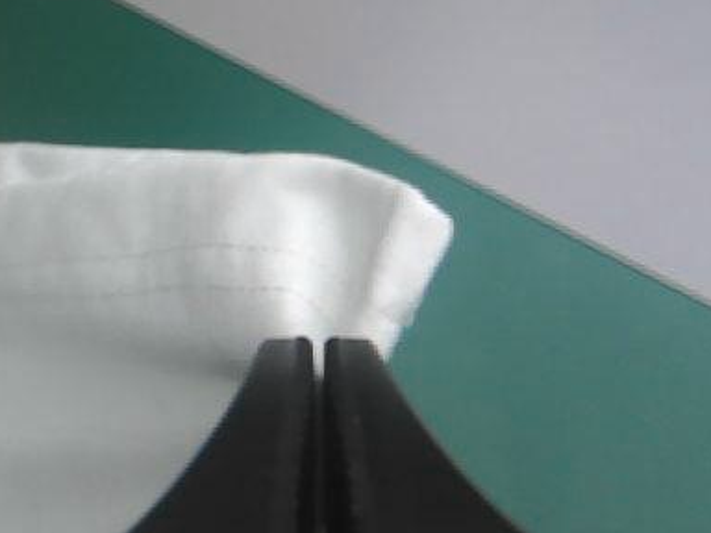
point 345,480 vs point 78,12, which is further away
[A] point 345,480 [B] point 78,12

[B]

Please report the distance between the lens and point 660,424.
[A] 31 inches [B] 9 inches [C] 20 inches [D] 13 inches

[C]

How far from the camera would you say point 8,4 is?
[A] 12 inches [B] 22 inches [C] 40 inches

[B]

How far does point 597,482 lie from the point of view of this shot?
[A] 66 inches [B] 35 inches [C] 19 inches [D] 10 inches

[C]

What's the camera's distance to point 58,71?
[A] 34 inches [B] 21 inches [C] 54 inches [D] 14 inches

[B]

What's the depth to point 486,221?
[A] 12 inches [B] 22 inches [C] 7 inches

[B]

